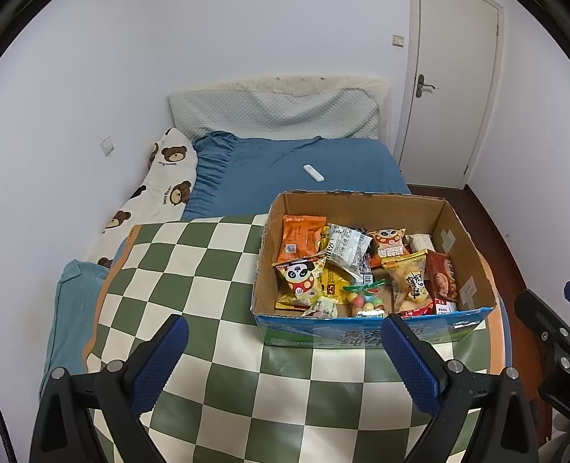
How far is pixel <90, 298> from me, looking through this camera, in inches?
Relative to the camera, pixel <90, 298> sits at a depth of 24.6 in.
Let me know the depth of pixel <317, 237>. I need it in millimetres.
Pixel <317, 237> is at a depth of 411 mm.
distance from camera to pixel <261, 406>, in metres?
The camera is separated from pixel <261, 406> by 0.269 m.
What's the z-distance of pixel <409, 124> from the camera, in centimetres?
The z-distance from the camera to pixel <409, 124> is 147.3 cm.
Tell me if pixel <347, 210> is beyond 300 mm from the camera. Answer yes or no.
Yes
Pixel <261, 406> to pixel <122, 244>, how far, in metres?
Measured in 3D, the distance from pixel <261, 406> to pixel <122, 244> is 0.571 m.
